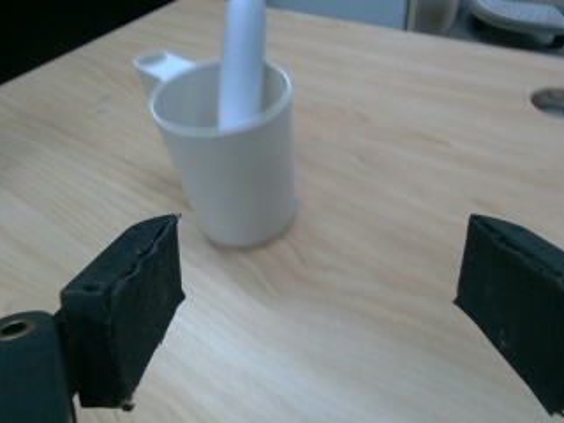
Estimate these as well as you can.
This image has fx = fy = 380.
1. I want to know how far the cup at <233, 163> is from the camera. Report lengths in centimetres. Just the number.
20.6
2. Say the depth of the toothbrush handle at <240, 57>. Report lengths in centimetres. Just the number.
20.3
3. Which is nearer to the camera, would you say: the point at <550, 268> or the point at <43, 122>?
point at <550, 268>
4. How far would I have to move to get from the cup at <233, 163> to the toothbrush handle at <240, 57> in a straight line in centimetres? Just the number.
5.6
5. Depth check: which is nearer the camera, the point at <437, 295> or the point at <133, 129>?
point at <437, 295>
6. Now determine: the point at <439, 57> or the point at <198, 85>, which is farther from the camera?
point at <439, 57>
